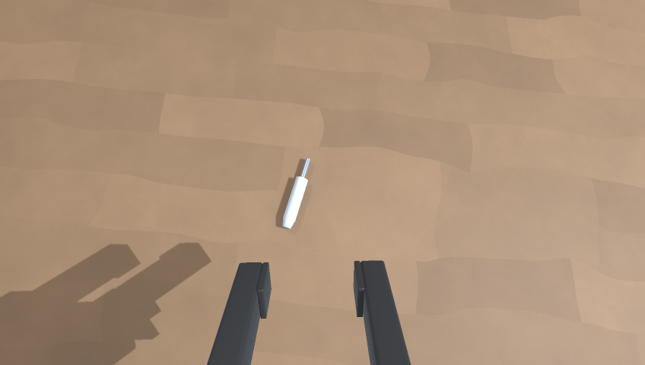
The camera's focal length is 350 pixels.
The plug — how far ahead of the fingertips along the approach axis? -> Roughly 11.5cm
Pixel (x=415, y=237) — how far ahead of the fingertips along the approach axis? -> Roughly 10.7cm
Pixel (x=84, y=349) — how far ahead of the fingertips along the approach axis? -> Roughly 4.6cm
